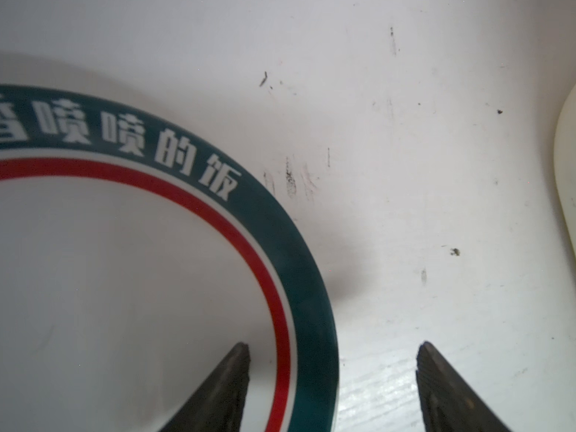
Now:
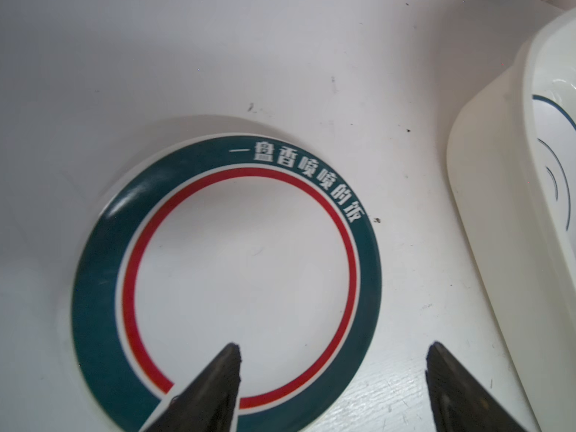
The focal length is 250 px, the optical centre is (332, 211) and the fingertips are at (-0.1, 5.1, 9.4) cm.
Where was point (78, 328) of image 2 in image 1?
out of view
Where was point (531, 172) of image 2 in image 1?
out of view
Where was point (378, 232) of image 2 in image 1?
[456, 269]
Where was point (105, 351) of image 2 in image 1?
out of view
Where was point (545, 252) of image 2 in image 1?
out of view
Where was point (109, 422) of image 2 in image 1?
out of view
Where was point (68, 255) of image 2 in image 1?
out of view
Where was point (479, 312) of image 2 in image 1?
out of view
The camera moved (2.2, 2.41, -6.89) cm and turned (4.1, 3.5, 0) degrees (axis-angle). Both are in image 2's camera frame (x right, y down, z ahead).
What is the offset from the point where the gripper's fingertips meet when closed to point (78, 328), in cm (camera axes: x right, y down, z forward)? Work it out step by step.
In image 1: out of view, so can't triangulate
Depth by eye ≈ 12.8 cm
Right of the camera ≈ -13.1 cm
Down from the camera ≈ 5.6 cm
Offset = (right, down, depth) - fingertips = (-13.1, 5.6, 12.8) - (-0.1, 5.1, 9.4) = (-13.0, 0.5, 3.4) cm
If I closed now, would that point be between the fingertips? no
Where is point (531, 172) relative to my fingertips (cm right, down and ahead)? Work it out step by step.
In image 1: out of view, so can't triangulate
Depth by eye ≈ 15.2 cm
Right of the camera ≈ 12.2 cm
Down from the camera ≈ -2.2 cm
Offset = (right, down, depth) - fingertips = (12.2, -2.2, 15.2) - (-0.1, 5.1, 9.4) = (12.3, -7.3, 5.8) cm
If I closed now, would that point be between the fingertips? no
